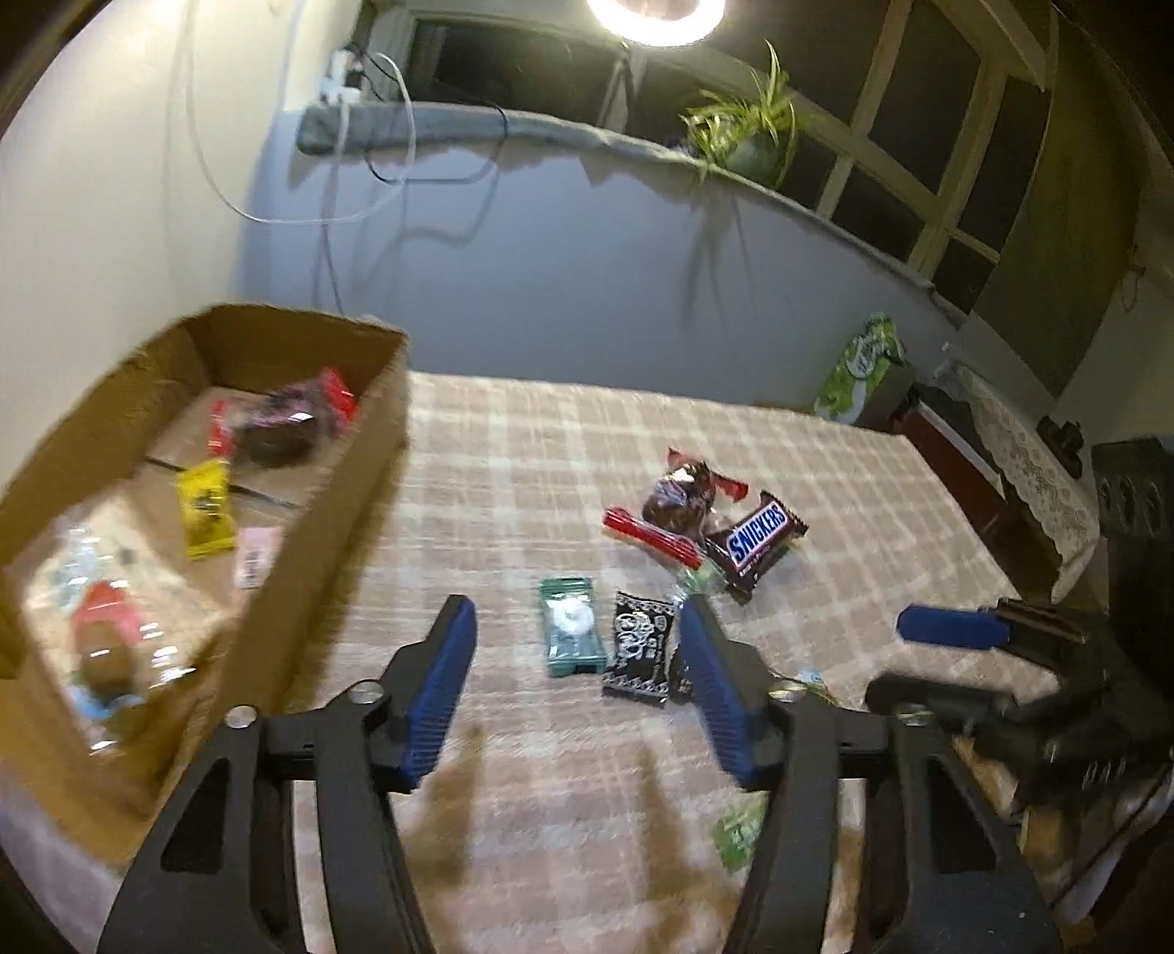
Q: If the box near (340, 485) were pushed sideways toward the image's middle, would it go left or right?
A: Right.
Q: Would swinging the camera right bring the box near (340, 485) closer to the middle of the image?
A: No.
